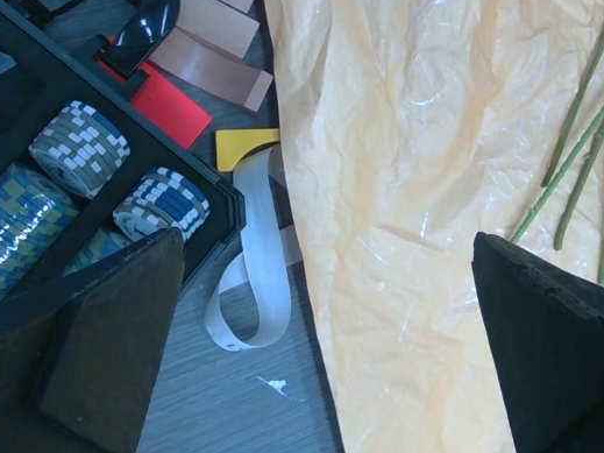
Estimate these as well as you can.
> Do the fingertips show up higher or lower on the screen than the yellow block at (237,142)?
lower
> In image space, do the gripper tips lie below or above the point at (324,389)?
above
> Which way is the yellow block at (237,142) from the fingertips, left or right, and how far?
5.4 cm left
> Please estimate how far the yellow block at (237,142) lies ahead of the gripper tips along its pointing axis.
12.6 cm
